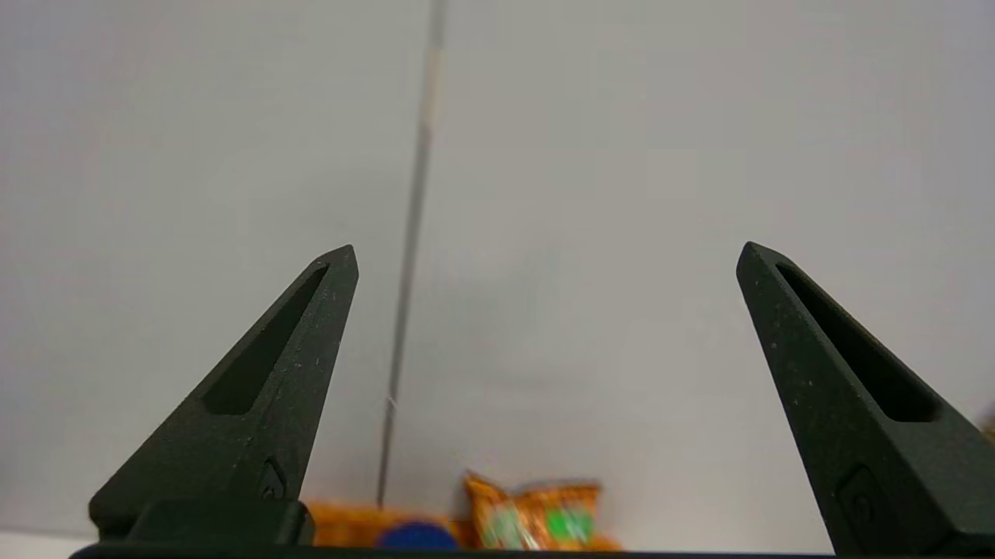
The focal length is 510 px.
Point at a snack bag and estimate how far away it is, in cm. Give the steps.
Location: (537, 519)
Edge pixels: (472, 510), (593, 519)
Apparent span = sqrt((593 - 472)**2 + (519 - 510)**2) = 121 px
Real span ~ 8.6 cm
Distance = focal length * real span / apparent span = 510 * 8.6 / 121 = 36.2 cm
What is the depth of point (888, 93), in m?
0.26
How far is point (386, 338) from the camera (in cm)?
32.3
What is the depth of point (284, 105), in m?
0.26
